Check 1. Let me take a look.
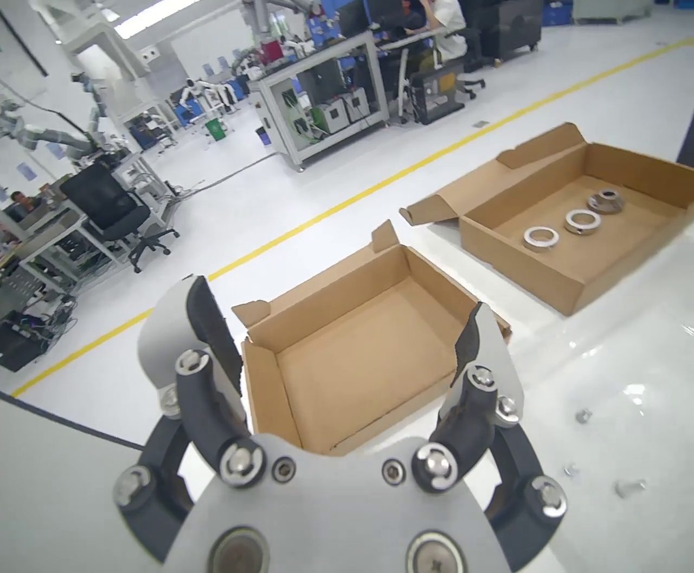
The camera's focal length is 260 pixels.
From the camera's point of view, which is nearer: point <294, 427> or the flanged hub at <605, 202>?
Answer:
point <294, 427>
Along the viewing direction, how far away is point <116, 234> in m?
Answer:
2.507 m
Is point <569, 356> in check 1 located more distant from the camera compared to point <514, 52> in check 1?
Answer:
no
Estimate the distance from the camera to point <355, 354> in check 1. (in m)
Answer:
0.411 m
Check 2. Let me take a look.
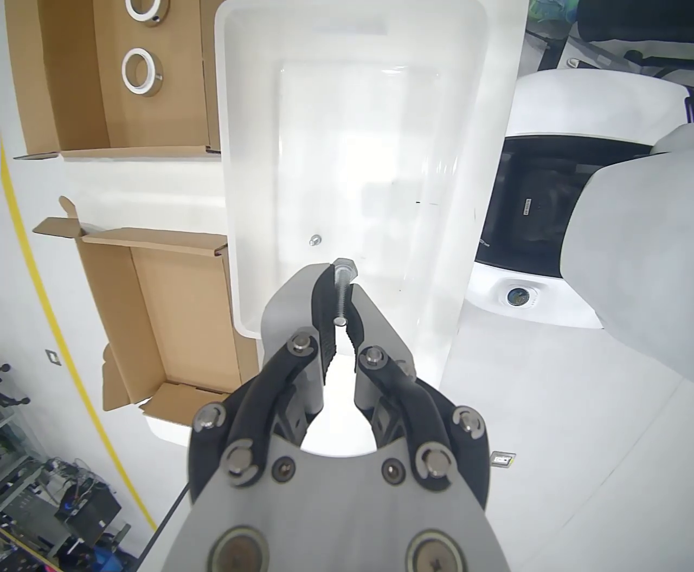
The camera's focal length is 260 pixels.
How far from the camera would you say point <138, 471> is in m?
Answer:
2.169 m
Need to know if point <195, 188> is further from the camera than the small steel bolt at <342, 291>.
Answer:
yes
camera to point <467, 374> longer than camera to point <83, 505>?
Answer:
no
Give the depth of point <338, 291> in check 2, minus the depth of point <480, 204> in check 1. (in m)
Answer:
-0.317 m
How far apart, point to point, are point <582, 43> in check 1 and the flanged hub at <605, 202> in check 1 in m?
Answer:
5.049 m
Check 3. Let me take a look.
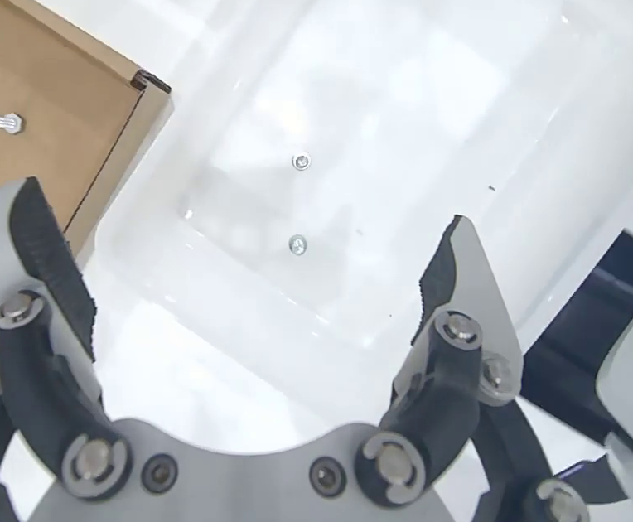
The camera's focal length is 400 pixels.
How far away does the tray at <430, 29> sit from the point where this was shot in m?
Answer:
0.254 m
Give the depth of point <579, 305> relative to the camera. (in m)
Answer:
0.720 m
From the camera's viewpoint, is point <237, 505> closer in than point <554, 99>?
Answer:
yes
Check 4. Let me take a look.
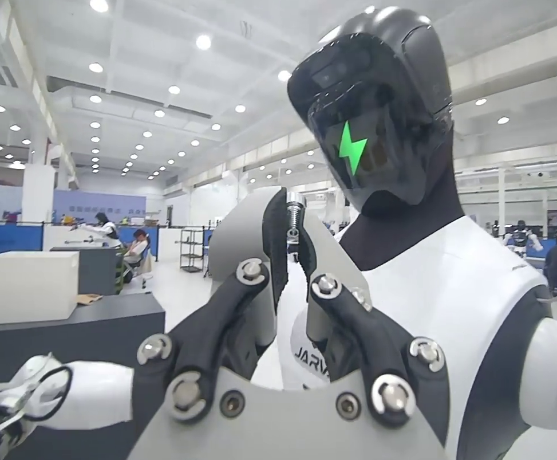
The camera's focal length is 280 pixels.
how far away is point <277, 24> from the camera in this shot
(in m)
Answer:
3.766 m
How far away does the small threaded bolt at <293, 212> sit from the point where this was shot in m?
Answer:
0.128 m
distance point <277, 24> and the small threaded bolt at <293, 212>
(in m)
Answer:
4.710 m
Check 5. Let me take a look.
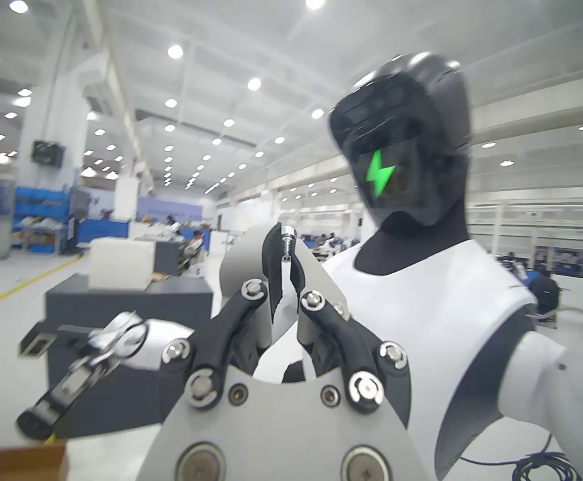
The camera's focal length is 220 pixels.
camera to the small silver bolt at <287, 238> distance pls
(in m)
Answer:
0.125 m
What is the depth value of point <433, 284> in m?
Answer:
0.255 m
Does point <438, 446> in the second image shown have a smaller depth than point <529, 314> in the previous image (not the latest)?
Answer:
yes
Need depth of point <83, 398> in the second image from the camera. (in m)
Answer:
1.875 m
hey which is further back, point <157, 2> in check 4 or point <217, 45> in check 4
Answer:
point <217, 45> in check 4
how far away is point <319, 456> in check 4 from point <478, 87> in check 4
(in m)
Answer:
5.271 m
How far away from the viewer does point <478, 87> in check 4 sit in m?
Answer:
3.778 m
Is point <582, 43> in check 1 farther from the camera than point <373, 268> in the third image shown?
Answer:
yes
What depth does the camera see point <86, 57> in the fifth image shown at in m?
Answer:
3.709 m
